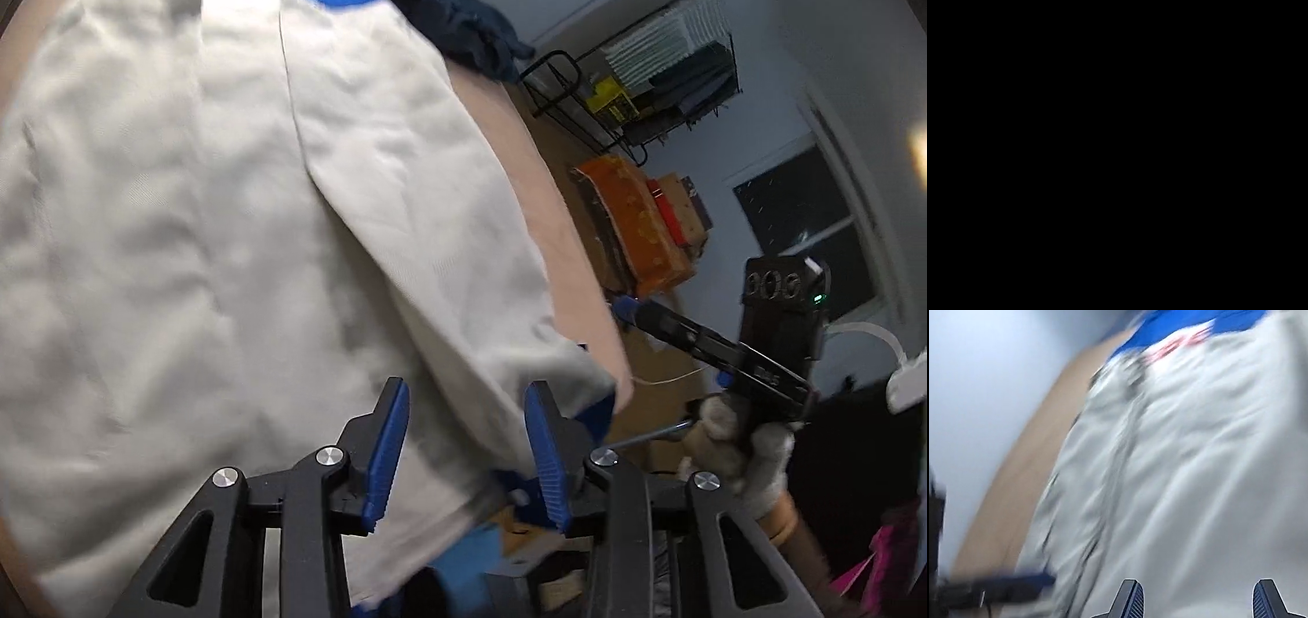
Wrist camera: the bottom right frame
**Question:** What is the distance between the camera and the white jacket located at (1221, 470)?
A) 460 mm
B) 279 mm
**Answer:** B

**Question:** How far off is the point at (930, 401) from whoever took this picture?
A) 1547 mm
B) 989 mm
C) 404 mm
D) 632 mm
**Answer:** D

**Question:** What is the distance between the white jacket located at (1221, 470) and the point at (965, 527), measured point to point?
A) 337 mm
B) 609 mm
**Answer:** B

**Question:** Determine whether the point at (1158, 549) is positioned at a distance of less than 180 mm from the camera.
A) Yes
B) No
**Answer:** B

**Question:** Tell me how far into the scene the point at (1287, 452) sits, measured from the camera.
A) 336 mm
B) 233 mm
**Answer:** B

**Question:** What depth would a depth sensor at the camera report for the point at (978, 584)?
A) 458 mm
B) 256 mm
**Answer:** B

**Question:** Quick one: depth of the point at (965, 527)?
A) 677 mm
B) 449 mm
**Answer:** A

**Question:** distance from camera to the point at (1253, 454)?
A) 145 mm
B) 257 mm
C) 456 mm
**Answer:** B

